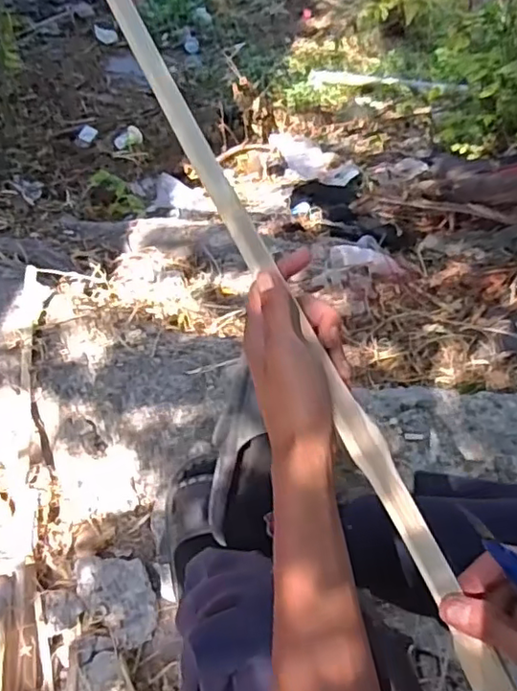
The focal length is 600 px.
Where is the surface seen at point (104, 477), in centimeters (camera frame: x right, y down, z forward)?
(-28.0, 24.1, 106.3)

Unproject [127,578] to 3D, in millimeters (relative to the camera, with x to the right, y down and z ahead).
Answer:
(-216, 384, 955)

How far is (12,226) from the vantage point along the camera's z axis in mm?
1669

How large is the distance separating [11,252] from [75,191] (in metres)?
0.582

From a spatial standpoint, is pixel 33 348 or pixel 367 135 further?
pixel 367 135

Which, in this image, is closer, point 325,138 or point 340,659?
point 340,659

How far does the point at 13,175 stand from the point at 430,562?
6.708ft

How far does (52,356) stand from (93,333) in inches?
3.73

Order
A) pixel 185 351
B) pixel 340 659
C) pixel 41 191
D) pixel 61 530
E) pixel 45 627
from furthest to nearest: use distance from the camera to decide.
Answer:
pixel 41 191 → pixel 185 351 → pixel 61 530 → pixel 45 627 → pixel 340 659

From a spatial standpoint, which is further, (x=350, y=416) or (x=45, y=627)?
(x=45, y=627)

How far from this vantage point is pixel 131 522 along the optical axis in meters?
1.037

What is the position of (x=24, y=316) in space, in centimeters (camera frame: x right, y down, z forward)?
(-46.4, -5.6, 116.6)

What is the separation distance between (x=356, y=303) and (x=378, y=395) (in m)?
0.367

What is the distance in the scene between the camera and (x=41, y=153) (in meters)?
2.209

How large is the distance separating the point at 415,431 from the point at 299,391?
2.222 feet

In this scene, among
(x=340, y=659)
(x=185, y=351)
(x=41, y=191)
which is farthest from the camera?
(x=41, y=191)

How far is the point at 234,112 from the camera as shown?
2701mm

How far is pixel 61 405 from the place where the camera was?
1.076m

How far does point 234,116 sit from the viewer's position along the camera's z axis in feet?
8.848

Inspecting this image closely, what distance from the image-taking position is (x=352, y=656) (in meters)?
0.366

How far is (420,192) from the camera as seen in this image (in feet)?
5.478

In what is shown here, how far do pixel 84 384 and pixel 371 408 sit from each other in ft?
1.751

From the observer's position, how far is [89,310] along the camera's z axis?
3.942 ft
